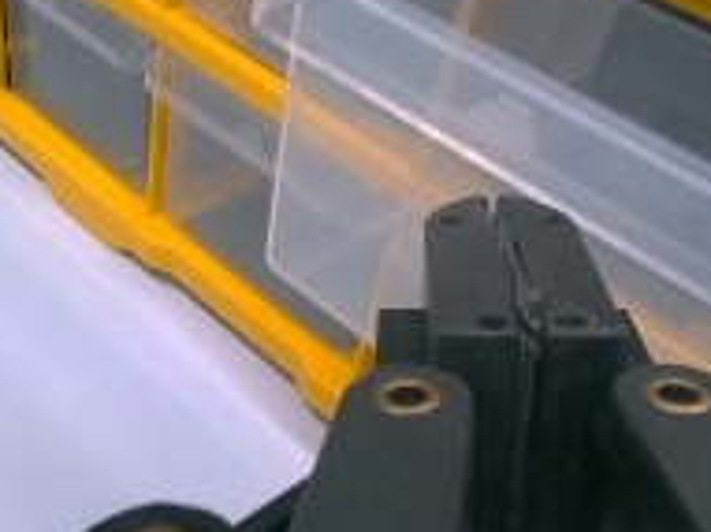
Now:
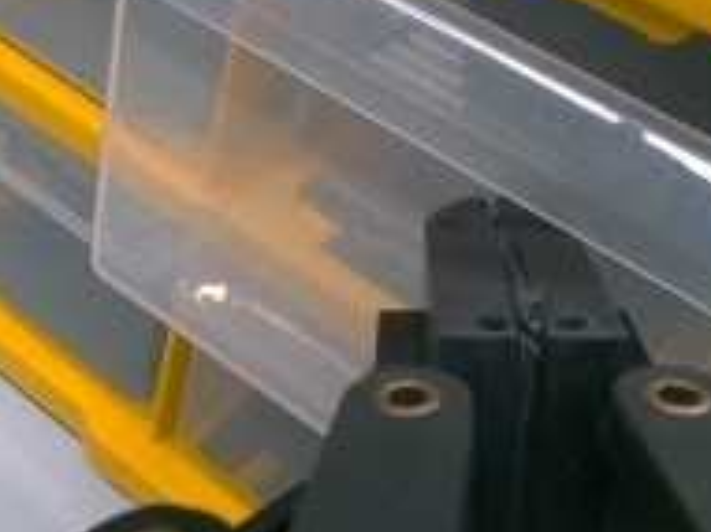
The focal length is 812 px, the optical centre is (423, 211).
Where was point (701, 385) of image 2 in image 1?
on the gripper
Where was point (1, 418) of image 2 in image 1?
[232, 361]
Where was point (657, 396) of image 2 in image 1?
on the gripper
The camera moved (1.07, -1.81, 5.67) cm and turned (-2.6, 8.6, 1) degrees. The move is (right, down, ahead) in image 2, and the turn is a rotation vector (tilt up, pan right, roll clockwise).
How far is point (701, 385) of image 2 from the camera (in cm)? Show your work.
Match in image 1: it moves with the camera, so can't triangulate
Depth by eye: about 7.5 cm
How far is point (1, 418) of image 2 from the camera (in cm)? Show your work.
Match in image 1: (232, 361)
Lens distortion: small
Corrected for the turn = (232, 361) rotated by (2.6, -8.6, -1) degrees = (102, 334)
Parallax in x = 102 - 1 = 101 px
Pixels from centre = 102 - 423 = -321 px
Depth = (focal length * move right - pixels from centre * move ahead) / parallax = (812 * 1.07 - (-321) * 5.67) / 101 = (868.84 - (-1820.07)) / 101 = 2688.91 / 101 = 26.6 cm
